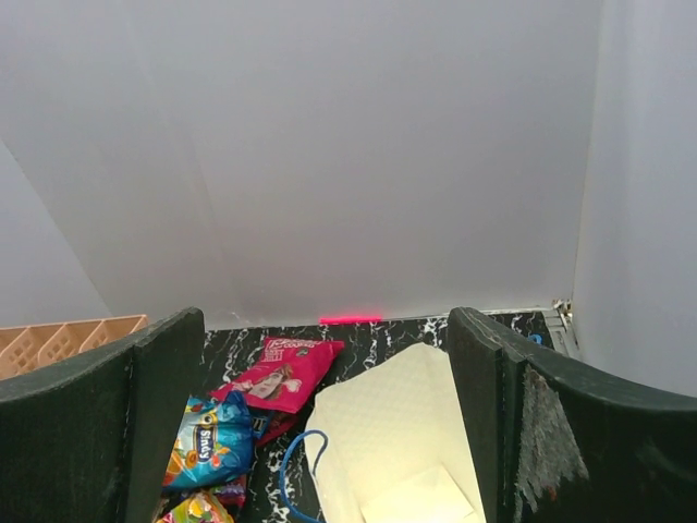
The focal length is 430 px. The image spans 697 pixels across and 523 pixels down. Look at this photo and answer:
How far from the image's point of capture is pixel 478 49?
72.5cm

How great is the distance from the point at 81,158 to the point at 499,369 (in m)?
1.091

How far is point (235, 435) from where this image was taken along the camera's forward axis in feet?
2.321

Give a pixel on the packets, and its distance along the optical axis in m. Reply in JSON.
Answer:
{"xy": [212, 441], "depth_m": 0.692}

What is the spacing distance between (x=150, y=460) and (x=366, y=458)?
576mm

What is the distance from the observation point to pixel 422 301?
102.3 centimetres

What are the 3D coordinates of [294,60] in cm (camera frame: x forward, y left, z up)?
(77.7, 10.0, 37.4)

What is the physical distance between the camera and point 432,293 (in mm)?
1008

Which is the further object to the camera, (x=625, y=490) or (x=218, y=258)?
(x=218, y=258)

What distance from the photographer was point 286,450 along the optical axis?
76.5 cm

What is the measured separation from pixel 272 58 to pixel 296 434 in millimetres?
698

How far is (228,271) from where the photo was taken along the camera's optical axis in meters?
1.059

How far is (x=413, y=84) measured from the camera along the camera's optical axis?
771mm

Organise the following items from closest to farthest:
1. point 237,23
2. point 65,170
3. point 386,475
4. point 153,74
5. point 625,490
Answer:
point 625,490
point 386,475
point 237,23
point 153,74
point 65,170

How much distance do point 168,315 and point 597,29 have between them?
3.743ft

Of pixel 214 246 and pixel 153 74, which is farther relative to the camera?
pixel 214 246

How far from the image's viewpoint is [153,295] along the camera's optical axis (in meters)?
1.138

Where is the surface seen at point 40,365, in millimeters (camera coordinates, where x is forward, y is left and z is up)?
(705, 514, -166)
